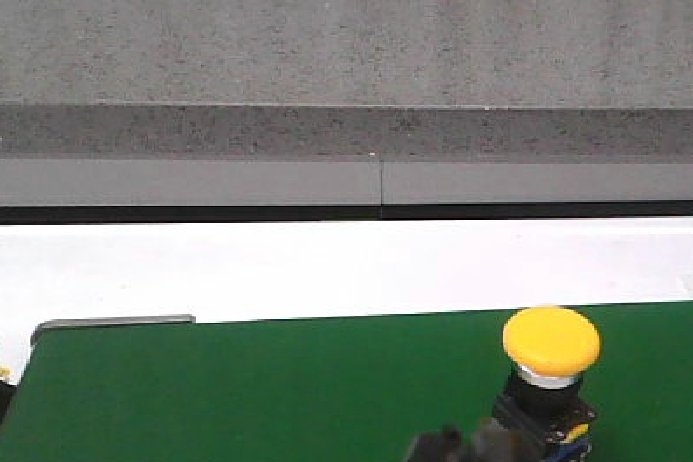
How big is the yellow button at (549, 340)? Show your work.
Physical size ≈ 3.7 cm
Edge pixels: (503, 340), (599, 340)
Size in the image = 599 − 503 = 96 px
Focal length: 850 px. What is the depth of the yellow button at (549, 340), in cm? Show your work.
Distance from the camera = focal length × physical size ÷ size in the image = 850 × 3.7 ÷ 96 = 32.8 cm
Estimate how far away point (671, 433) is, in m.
0.39
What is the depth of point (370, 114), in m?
0.58
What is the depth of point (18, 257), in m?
0.59
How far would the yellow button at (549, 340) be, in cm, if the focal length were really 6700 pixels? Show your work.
Distance from the camera = focal length × physical size ÷ size in the image = 6700 × 3.7 ÷ 96 = 258.2 cm
